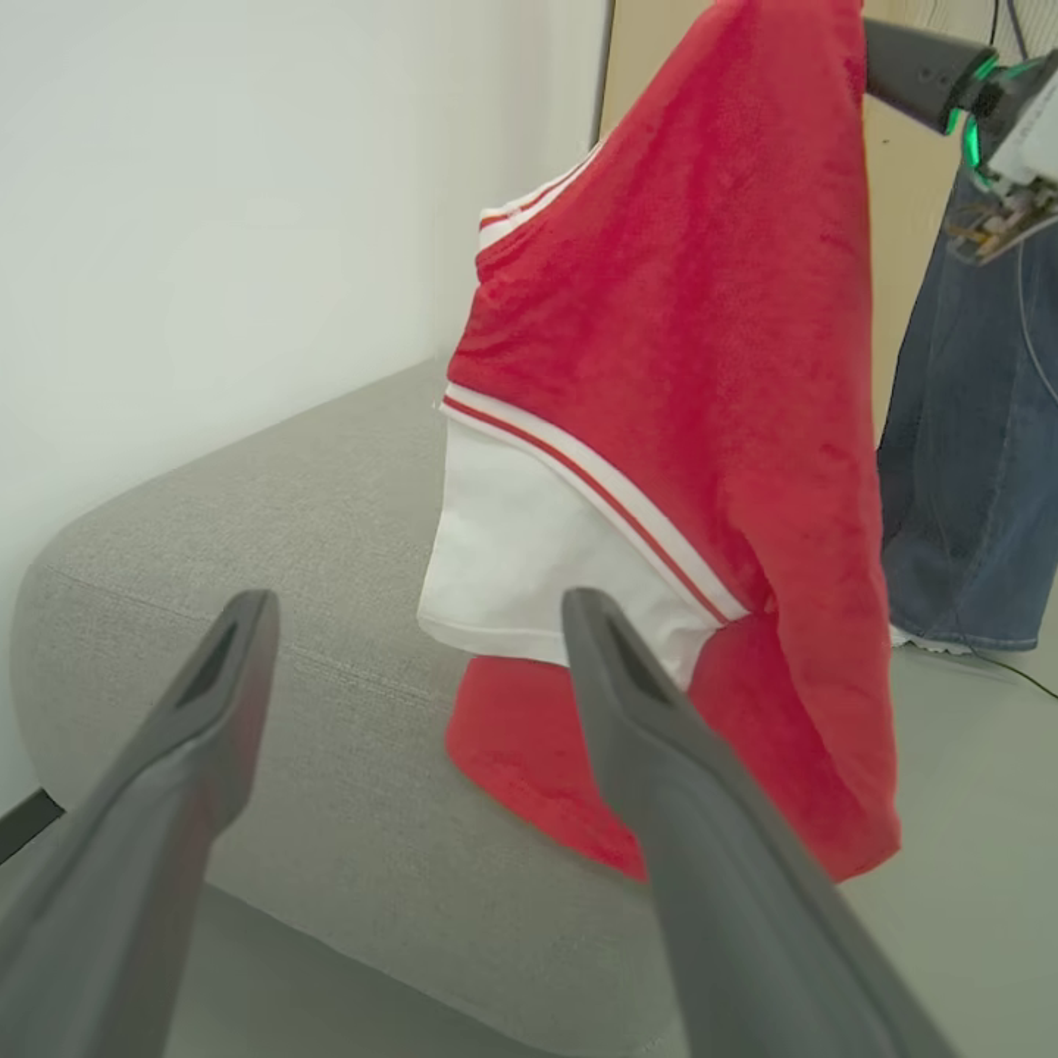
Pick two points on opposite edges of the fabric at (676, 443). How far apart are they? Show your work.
Physical size ≈ 16.1 cm
Opposite edges: (450, 453), (870, 435)
Apparent size = √((870 - 450)² + (453 - 435)²) = 420 px
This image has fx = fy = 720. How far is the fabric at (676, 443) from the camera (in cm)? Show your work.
Depth = focal length × physical size / apparent size = 720 × 16.1 / 420 = 27.6 cm
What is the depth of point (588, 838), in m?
0.364
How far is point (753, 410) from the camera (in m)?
0.258
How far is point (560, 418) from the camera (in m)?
0.298
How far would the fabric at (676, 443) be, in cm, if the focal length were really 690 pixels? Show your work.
Depth = focal length × physical size / apparent size = 690 × 16.1 / 420 = 26.5 cm
